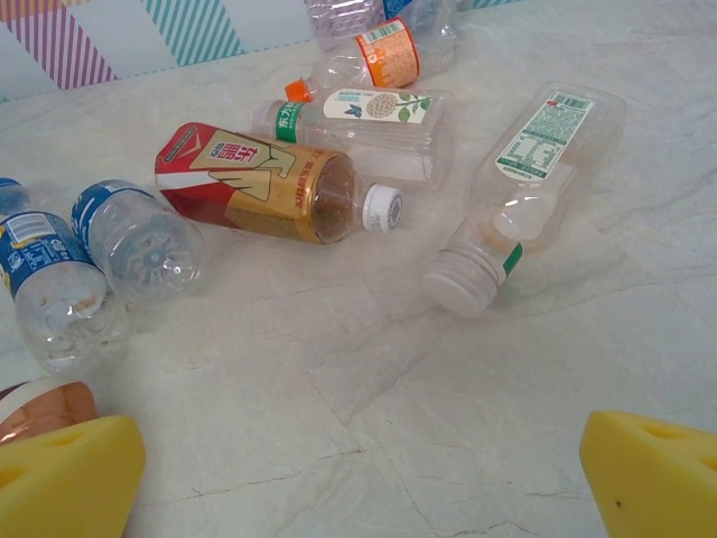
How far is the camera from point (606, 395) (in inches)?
9.21

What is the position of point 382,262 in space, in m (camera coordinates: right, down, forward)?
(0.021, -0.005, 0.309)

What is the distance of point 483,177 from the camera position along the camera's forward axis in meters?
0.26

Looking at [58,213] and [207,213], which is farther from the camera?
[58,213]

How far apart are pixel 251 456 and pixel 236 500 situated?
0.078ft

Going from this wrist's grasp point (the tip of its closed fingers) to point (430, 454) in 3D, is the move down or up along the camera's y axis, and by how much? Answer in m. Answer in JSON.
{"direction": "down", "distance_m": 0.065}

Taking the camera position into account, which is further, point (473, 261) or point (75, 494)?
point (473, 261)

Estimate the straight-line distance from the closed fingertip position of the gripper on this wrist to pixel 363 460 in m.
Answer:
0.17

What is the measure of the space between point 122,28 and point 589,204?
0.53 metres

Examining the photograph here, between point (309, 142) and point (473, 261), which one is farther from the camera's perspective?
point (309, 142)

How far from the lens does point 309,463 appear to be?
0.818 ft

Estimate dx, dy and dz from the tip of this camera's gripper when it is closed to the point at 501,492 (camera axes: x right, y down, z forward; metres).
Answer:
(0.073, 0.077, 0.128)

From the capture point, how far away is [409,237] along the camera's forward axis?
31.6 cm

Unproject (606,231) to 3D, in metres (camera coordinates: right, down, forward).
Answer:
(0.165, -0.025, 0.284)

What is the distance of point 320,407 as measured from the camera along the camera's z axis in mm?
265

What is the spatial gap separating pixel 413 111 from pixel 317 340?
0.545 feet

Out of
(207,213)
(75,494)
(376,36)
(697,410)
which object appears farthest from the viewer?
(376,36)

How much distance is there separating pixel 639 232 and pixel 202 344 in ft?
0.98

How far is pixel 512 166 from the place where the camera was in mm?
254

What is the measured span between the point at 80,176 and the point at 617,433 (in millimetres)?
506

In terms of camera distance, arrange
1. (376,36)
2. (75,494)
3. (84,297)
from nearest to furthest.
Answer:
1. (75,494)
2. (84,297)
3. (376,36)

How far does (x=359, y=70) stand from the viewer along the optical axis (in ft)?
1.18

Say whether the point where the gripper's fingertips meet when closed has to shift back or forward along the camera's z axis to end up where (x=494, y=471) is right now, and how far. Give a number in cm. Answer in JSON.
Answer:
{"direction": "forward", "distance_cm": 13.4}

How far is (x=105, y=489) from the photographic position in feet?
0.27

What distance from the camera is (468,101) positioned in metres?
0.38

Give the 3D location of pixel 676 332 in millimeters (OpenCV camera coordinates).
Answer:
(180, 34, 243)

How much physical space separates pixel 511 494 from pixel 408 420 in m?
0.06
